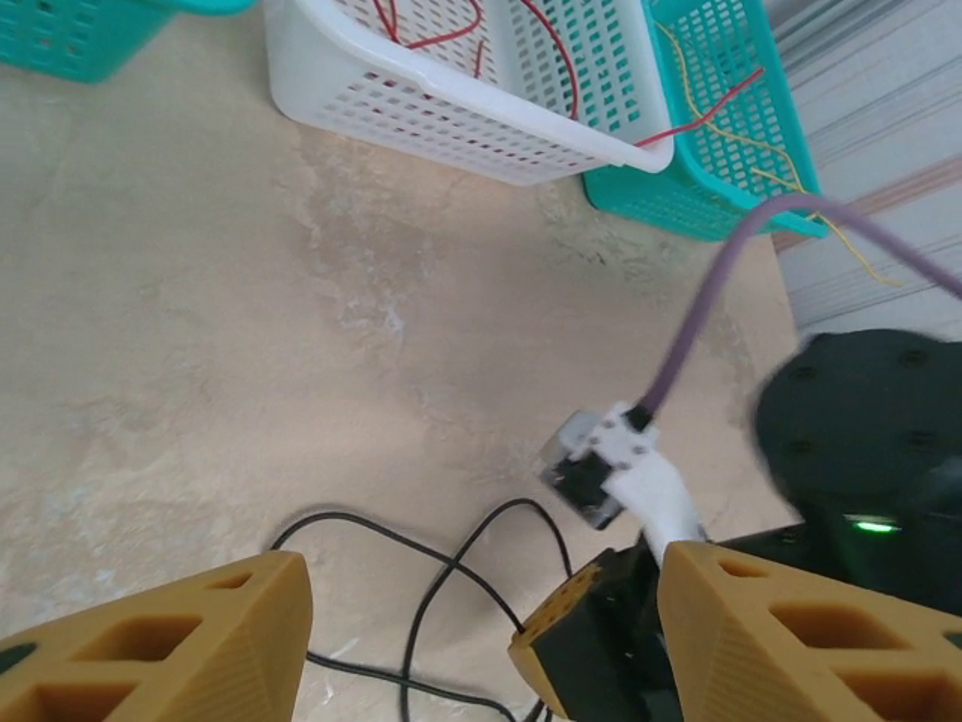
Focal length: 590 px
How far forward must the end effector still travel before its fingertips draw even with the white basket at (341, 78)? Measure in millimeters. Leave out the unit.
228
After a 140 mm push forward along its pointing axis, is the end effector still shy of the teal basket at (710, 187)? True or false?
True.
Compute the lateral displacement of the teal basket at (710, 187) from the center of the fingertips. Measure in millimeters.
right by 159
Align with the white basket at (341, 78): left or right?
left
